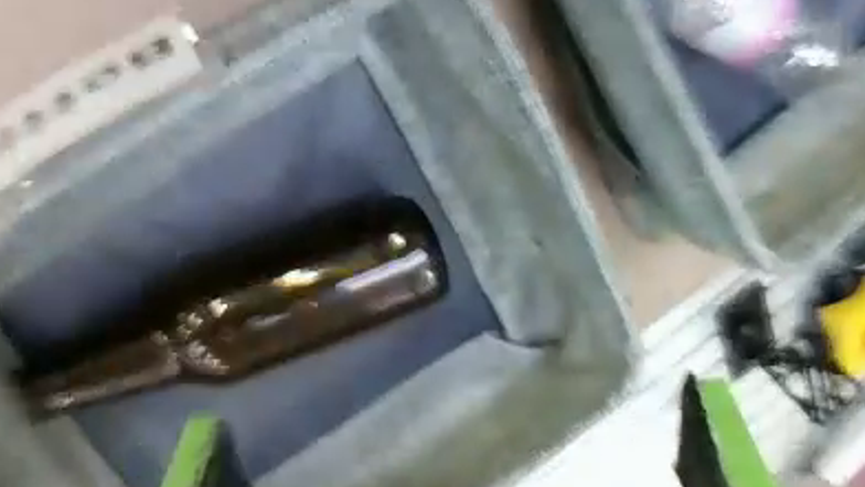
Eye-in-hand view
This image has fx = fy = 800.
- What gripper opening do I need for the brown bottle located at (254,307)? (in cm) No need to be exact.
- roughly 5 centimetres
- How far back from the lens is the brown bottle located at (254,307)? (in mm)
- About 328 millimetres.
